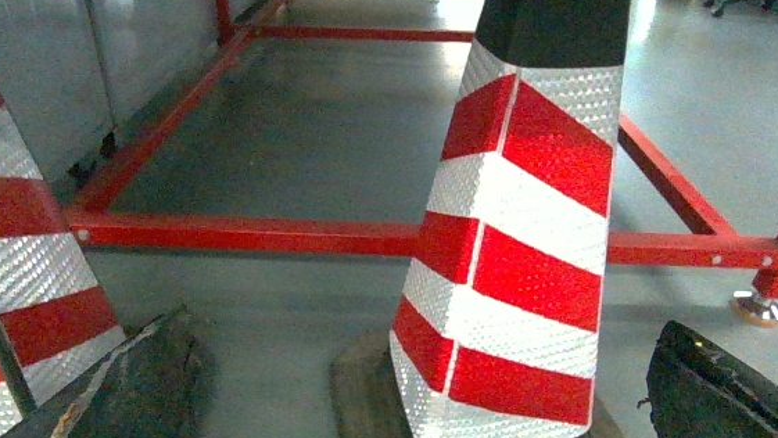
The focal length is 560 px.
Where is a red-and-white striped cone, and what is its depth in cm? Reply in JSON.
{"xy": [493, 340], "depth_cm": 54.7}
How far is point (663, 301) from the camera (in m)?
0.993
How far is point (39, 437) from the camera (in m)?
0.068
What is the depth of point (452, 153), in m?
0.542
